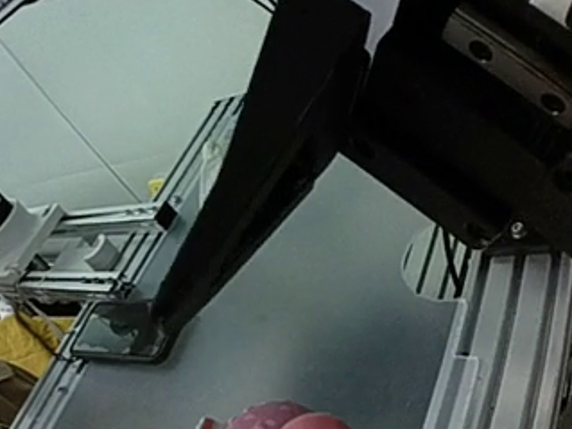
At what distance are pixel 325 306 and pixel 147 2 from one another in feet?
3.313

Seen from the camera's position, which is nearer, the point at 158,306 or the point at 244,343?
the point at 158,306

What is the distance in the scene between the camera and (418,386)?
440mm

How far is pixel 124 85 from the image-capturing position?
1582 millimetres

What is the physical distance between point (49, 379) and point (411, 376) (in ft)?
1.528

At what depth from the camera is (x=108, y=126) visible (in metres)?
1.749

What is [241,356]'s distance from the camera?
0.564 meters

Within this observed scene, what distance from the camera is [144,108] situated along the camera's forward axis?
64.29 inches

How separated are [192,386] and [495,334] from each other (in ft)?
0.946

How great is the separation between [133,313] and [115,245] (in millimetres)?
187

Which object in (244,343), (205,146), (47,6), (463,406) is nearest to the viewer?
(463,406)

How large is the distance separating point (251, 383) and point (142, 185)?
1.461 metres

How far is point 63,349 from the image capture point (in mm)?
724

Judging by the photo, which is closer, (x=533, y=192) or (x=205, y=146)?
(x=533, y=192)

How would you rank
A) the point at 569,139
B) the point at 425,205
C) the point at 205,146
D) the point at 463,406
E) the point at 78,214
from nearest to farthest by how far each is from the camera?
the point at 569,139 < the point at 425,205 < the point at 463,406 < the point at 205,146 < the point at 78,214

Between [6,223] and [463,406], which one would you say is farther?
[6,223]

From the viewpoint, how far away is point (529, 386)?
1.271 feet

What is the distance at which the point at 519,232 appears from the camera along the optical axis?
0.468 metres

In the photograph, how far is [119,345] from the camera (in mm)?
651

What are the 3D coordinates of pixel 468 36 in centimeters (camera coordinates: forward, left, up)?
(12.8, -4.1, 3.9)

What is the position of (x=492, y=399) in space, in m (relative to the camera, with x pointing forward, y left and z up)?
(0.395, -0.142, -0.126)

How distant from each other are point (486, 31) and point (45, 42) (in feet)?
5.421

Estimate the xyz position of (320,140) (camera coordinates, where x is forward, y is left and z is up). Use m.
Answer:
(0.146, -0.008, 0.017)
